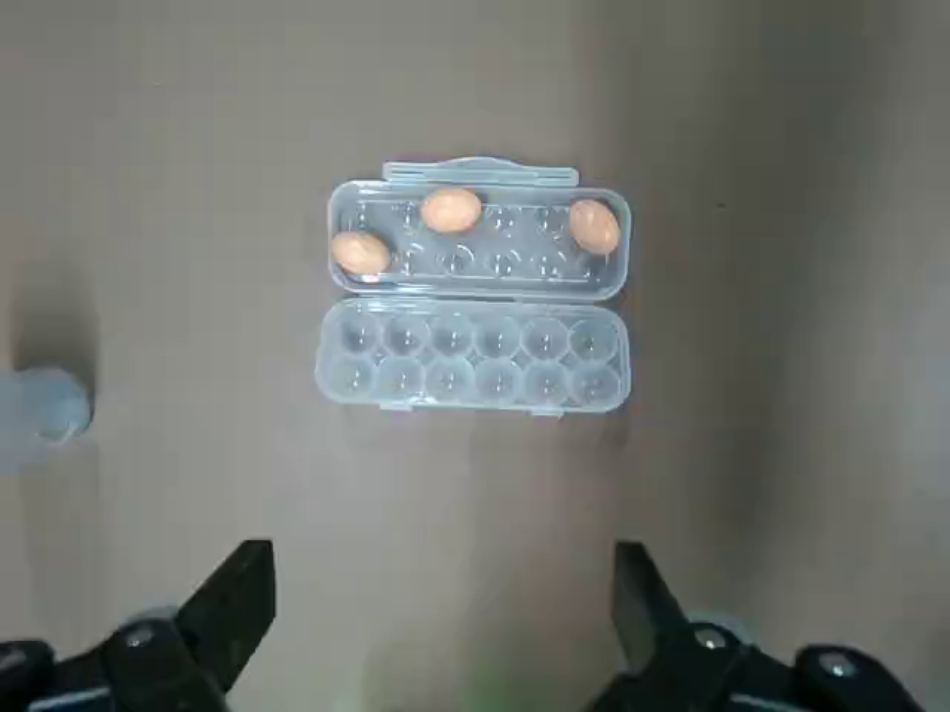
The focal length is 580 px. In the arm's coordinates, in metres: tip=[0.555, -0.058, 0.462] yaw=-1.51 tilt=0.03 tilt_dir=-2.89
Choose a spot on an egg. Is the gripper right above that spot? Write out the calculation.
Egg: at (450, 208)
Going straight down, the gripper lands at: (474, 346)
Gap right in the image: about -0.022 m
Gap up in the image: about 0.136 m
Image right, in the arm's axes = (cos(yaw), sin(yaw)) = (cos(-1.51), sin(-1.51)) = (0.061, -0.998)
Image up, in the arm's axes = (-sin(yaw), cos(yaw)) = (0.998, 0.061)
Move = gap right * image right + gap up * image up = -0.022 * (0.061, -0.998) + 0.136 * (0.998, 0.061) = (0.134, 0.030) m
Target = tip + move = (0.555, -0.058) + (0.134, 0.030) = (0.689, -0.028) m
Distance to move = sqrt(0.134^2 + 0.030^2) = 0.137 m
Lined up (within 0.02 m)? 0.137 >= 0.02, so no
